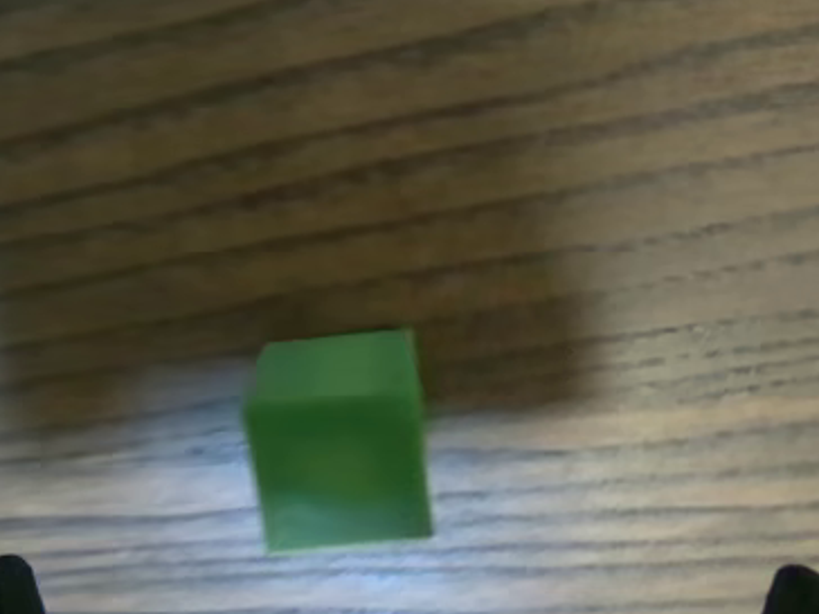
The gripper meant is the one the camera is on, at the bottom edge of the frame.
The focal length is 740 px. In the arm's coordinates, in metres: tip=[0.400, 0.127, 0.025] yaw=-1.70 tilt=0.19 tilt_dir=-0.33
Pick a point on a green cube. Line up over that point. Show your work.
Green cube: at (336, 441)
Spot straight below the gripper: (396, 541)
Gap right in the picture ≈ -0.009 m
Gap up in the picture ≈ 0.017 m
Picture right, in the arm's axes = (cos(yaw), sin(yaw)) = (cos(-1.70), sin(-1.70)) = (-0.129, -0.992)
Picture up, in the arm's axes = (-sin(yaw), cos(yaw)) = (0.992, -0.129)
Move = gap right · picture right + gap up · picture up = -0.009 · (-0.129, -0.992) + 0.017 · (0.992, -0.129) = (0.018, 0.007) m
Goal = tip + move = (0.400, 0.127) + (0.018, 0.007) = (0.418, 0.134) m
Length of the move = √(0.018² + 0.007²) = 0.019 m
Lined up already (within 0.02 m)? 0.019 < 0.02, so yes
